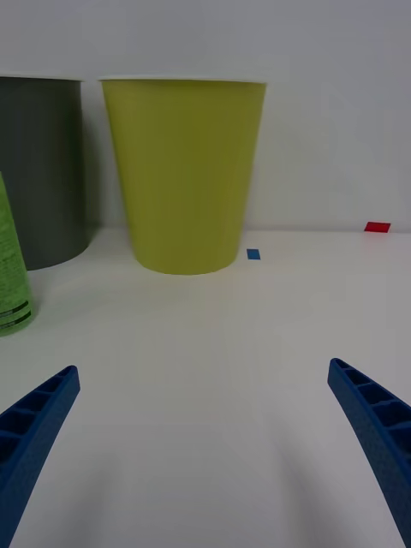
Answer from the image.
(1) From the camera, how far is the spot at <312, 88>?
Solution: 49.8 centimeters
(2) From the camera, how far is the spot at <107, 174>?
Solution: 55.1 centimeters
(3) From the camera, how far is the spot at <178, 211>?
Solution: 40.3 centimeters
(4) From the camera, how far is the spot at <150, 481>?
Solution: 21.1 centimeters
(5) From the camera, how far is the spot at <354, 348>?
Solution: 33.0 centimeters
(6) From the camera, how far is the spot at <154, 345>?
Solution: 32.4 centimeters
